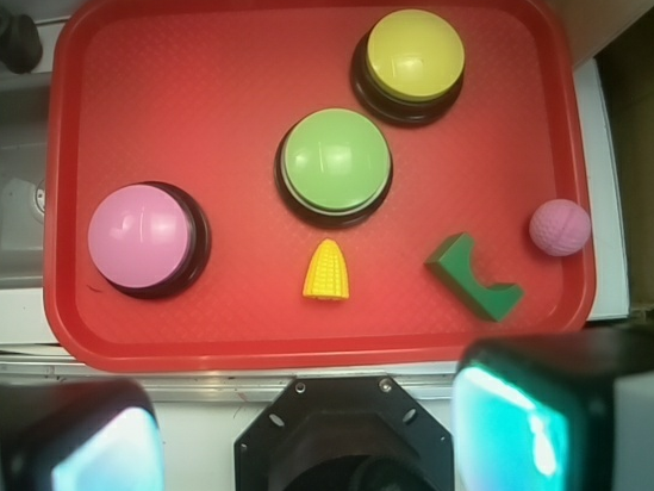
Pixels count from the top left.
### Let me know the depth of the spot at [408, 325]. In centimeters, please. Digits only.
29.8

### Compute the norm of the vector from the spot at [76, 248] to the spot at [522, 8]. In centimeters, please. Digits only.
41.0

### Please determine how far apart the spot at [318, 329] and the spot at [408, 325] are. In centimeters, please. Digits only.
6.8

